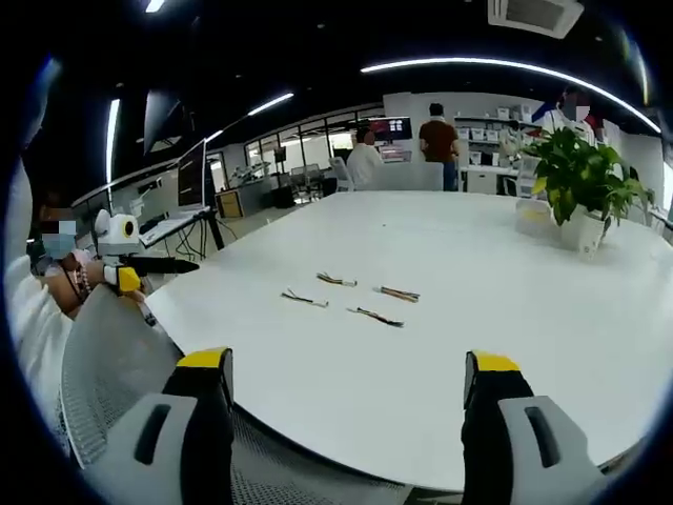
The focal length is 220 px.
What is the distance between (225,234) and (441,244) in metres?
3.965

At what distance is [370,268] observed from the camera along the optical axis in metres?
0.439

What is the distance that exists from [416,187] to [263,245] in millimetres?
892

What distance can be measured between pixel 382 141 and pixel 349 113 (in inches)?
110.58

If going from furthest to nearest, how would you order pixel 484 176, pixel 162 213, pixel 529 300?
pixel 162 213
pixel 484 176
pixel 529 300

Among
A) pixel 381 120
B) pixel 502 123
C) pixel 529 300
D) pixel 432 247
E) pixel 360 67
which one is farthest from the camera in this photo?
pixel 502 123

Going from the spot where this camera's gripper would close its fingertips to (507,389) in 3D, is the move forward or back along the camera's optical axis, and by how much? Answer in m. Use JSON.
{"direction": "back", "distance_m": 0.067}

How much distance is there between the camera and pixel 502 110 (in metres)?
3.336

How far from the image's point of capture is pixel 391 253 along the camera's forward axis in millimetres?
486

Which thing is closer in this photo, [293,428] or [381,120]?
[293,428]

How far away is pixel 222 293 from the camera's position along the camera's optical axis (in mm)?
425

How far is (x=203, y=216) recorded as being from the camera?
2.050 ft

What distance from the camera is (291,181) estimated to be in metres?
5.320

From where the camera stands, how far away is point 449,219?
0.645 meters

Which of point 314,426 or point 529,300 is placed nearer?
point 314,426

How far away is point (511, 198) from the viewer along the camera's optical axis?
0.835 m

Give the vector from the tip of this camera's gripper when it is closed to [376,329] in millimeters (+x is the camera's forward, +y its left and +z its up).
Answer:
(159, -34, -43)

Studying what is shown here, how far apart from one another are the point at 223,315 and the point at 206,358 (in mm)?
320

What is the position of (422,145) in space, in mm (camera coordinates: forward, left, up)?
(2254, -917, 1296)

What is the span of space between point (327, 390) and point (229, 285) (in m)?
0.350

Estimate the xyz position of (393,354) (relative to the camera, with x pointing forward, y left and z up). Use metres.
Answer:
(0.244, -0.060, -0.116)

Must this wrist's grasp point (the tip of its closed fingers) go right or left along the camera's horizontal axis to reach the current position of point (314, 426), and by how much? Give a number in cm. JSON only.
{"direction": "left", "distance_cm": 3.9}

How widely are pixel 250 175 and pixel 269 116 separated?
73.15 inches

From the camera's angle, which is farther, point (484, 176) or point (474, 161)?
point (474, 161)

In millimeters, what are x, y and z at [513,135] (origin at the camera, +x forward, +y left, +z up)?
(2757, -3165, 2263)

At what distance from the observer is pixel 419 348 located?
0.244 m

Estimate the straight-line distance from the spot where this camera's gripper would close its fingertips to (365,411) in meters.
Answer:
0.112
